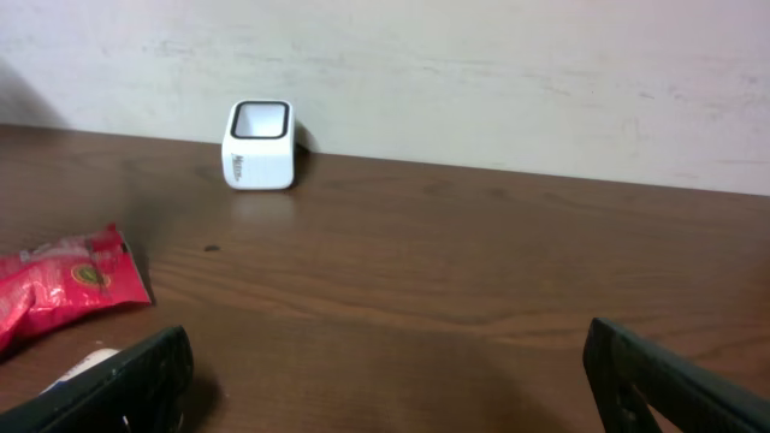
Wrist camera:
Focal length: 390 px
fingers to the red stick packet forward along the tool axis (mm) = 170
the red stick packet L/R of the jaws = left
